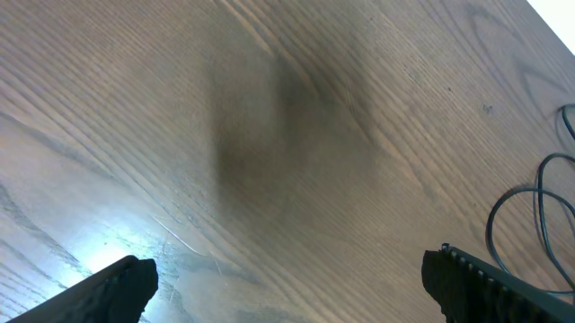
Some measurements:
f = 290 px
Q1. Is the distance from the camera to point (332, 67) smaller than the distance from the camera to point (15, 63)?
Options: No | Yes
A1. No

Q2. Is the distance from the camera to point (470, 13) smaller than the distance from the camera to point (143, 39)?
Options: No | Yes
A2. No

Q3. Is the distance from the camera to point (537, 145) smaller than the distance from the camera to point (288, 223)?
Options: Yes | No
A3. No

Q4. How far away from the viewer does point (183, 100) sit?
Options: 21.0 in | 10.5 in
A4. 10.5 in

Q5. Point (470, 13) to point (143, 39), how far?
Options: 8.5 in | 15.8 in | 4.6 in
A5. 15.8 in

